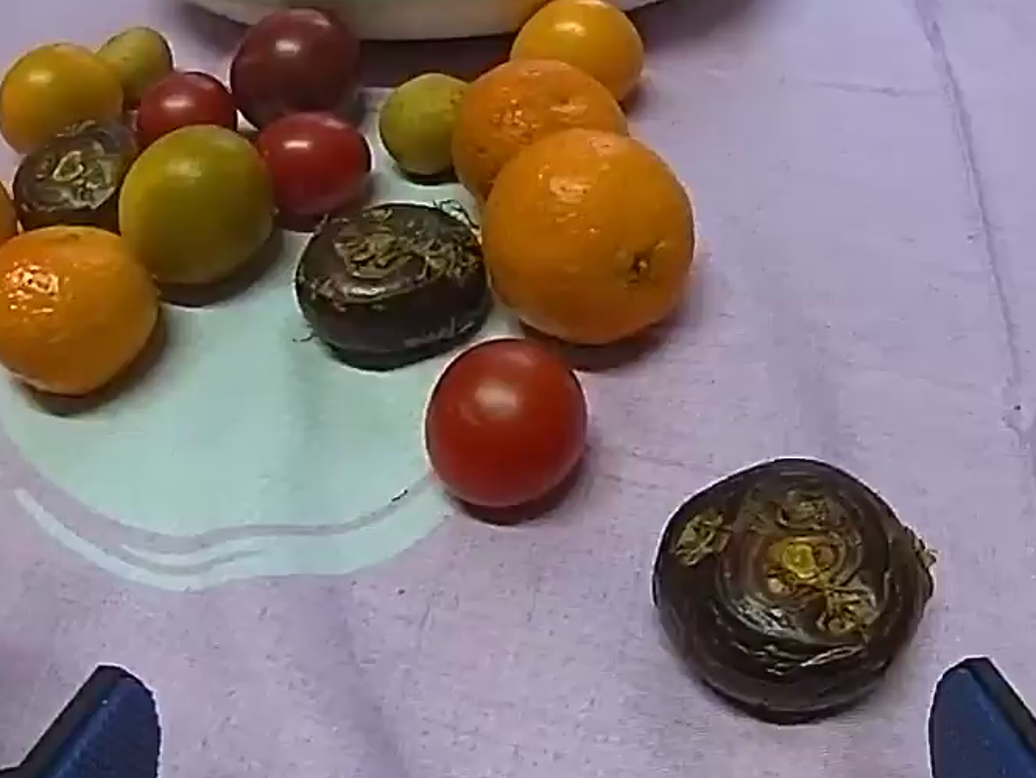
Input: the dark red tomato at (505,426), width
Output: roughly 0.029 metres
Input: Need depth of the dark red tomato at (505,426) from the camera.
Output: roughly 0.170 metres
